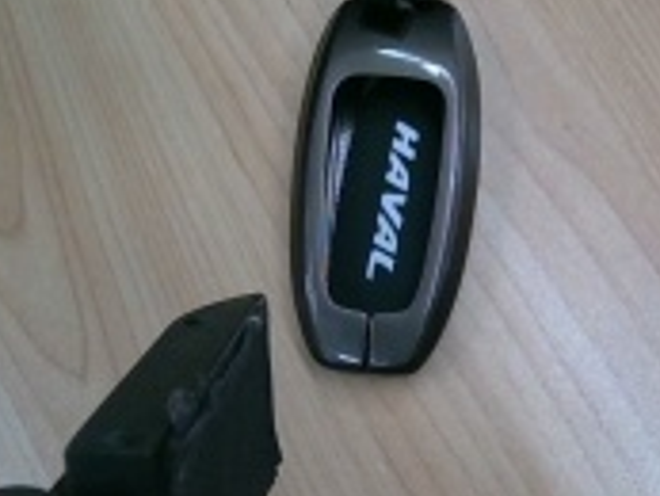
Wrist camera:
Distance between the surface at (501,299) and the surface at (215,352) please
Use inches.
4.7
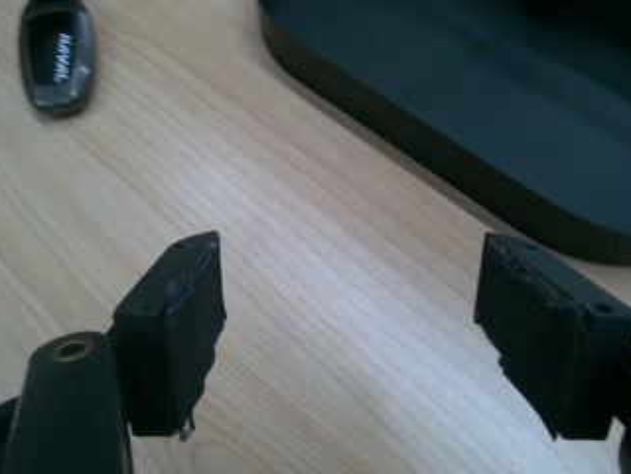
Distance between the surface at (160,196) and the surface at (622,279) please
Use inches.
8.9
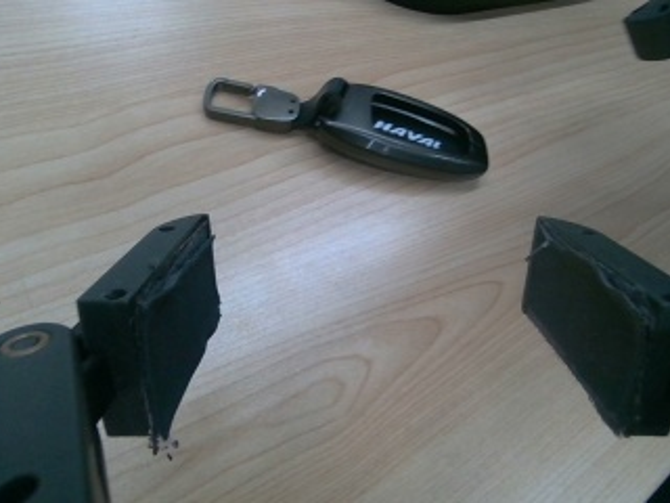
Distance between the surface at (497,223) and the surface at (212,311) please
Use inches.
6.3
